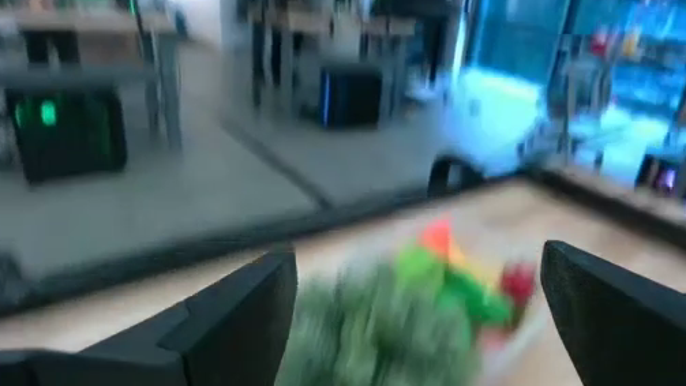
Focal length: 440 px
For the spiky green ball seen at (386,337) and the point at (344,81), which is farther from the camera? -> The point at (344,81).
What's the camera depth reading for the point at (265,70) (meters)? -> 3.90 m.
How far away does the point at (255,63) sit from the point where this was shot (meters)? -> 3.91 m.
What's the z-distance of the point at (216,201) from the camera (meters)? -> 2.42 m.
Estimate the true distance between the spiky green ball seen at (386,337) and the point at (216,201). Use meters. -> 2.31 m.
Do you think the point at (503,228) or the point at (15,92) is closer to the camera? -> The point at (503,228).
Estimate the camera's range to the point at (479,368). Use meters. -> 0.24 m.
The point at (479,368) is how far from the point at (344,81) (meters)? -> 3.43 m.
